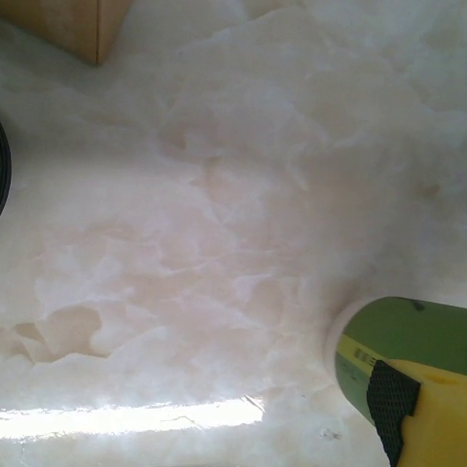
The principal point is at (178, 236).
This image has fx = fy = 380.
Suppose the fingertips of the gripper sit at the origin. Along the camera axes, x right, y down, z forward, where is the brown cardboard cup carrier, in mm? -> [-36, -114, 50]
